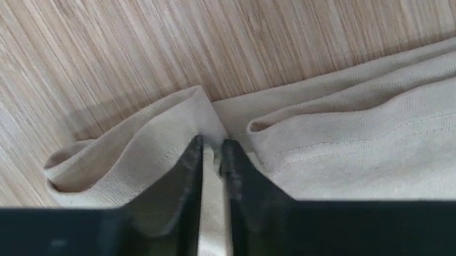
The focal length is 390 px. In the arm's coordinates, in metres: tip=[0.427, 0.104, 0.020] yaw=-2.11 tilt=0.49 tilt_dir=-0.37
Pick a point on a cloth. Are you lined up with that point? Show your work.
Cloth: at (434, 120)
Spot straight below the gripper: (215, 145)
Offset right in the picture ~ 0.080 m
Offset up in the picture ~ 0.016 m
Picture right, in the arm's axes = (cos(yaw), sin(yaw)) = (cos(-2.11), sin(-2.11)) = (-0.513, -0.858)
Picture up, in the arm's axes = (-sin(yaw), cos(yaw)) = (0.858, -0.513)
Move = offset right * picture right + offset up * picture up = 0.080 * (-0.513, -0.858) + 0.016 * (0.858, -0.513) = (-0.027, -0.077) m
Goal = tip + move = (0.427, 0.104) + (-0.027, -0.077) = (0.400, 0.027) m
Length of the move = sqrt((-0.027)**2 + (-0.077)**2) = 0.082 m
Lined up (within 0.02 m)? 0.082 >= 0.02, so no
